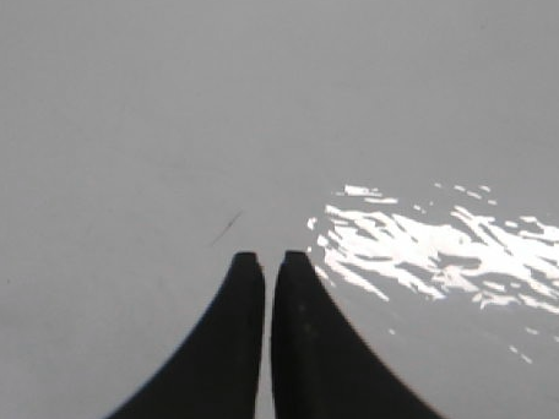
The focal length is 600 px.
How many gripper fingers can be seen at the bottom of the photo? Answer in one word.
Two
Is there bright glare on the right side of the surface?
Yes, there is.
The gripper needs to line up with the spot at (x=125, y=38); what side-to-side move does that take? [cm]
left by 6.5cm
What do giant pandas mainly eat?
Giant pandas mainly eat bamboo.
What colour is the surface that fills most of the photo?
Mostly grey
